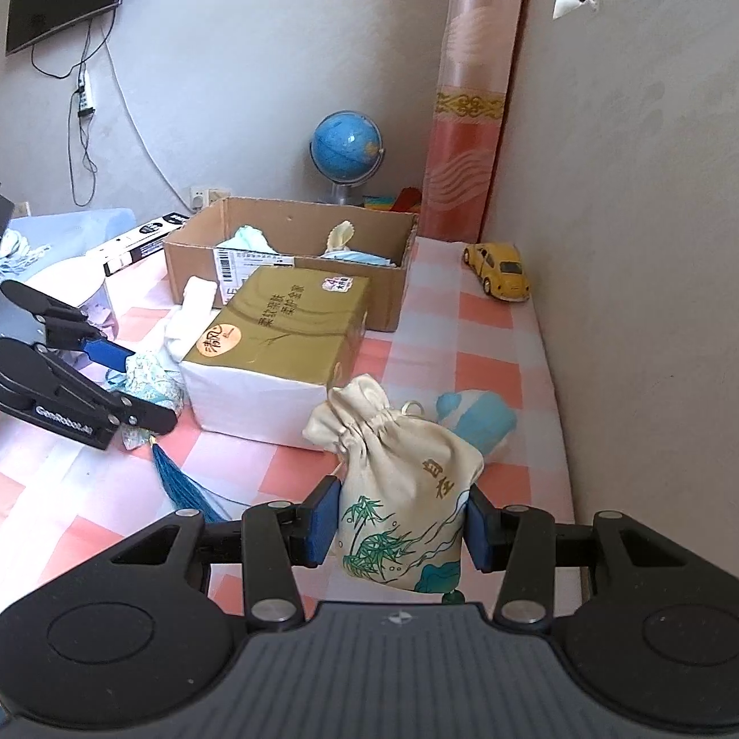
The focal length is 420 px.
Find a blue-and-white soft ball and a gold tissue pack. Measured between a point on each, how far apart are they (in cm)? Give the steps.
Blue-and-white soft ball: pixel (477, 418), depth ≈ 24.9 cm
Gold tissue pack: pixel (284, 330), depth ≈ 25.5 cm
Offset in the image plane ≈ 13.0 cm
Depth offset = 25.5 - 24.9 = 0.6 cm
Distance = sqrt(offset in the image plane^2 + depth offset^2) = sqrt(13.0^2 + 0.6^2) = 13.0 cm
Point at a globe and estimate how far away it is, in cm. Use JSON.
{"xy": [347, 148], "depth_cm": 99.3}
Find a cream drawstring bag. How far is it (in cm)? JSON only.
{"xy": [409, 472], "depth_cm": 12.8}
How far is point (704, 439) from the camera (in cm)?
14.8
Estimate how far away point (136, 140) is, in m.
1.130
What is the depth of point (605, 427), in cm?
24.5
